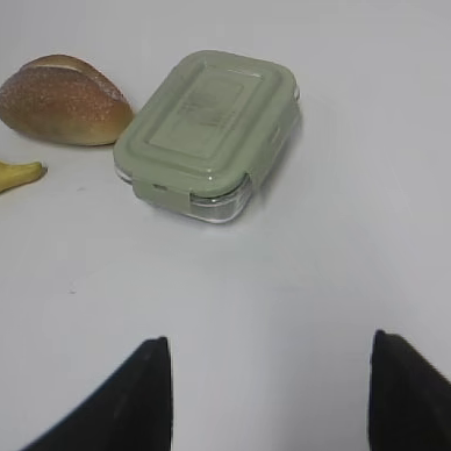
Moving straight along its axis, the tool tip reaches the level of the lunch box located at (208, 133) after 12 inches.
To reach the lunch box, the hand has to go left.
